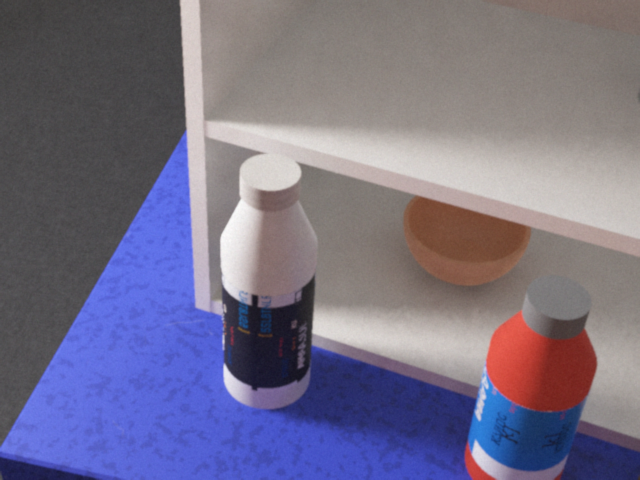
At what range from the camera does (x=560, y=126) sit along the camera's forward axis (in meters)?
0.543

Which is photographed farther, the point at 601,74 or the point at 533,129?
the point at 601,74

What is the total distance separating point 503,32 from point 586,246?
0.159 metres

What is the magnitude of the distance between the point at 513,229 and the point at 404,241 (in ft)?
0.238

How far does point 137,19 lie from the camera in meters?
2.453

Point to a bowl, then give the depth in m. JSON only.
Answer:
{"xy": [462, 241], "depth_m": 0.667}

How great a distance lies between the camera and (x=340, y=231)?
0.675 m

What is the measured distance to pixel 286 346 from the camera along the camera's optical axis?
1.768 ft

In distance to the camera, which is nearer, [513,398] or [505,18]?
[513,398]

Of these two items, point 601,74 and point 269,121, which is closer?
point 269,121

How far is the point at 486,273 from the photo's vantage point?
0.609 m

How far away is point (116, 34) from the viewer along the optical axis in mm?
2393

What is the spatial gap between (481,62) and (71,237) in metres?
1.358

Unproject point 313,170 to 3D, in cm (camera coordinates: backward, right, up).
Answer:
(-72.6, -0.5, 5.1)

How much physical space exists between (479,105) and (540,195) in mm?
82

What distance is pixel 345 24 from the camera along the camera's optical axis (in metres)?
0.619

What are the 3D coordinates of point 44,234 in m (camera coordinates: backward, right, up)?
(-1.832, -0.505, 0.010)

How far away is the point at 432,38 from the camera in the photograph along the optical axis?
2.003 feet
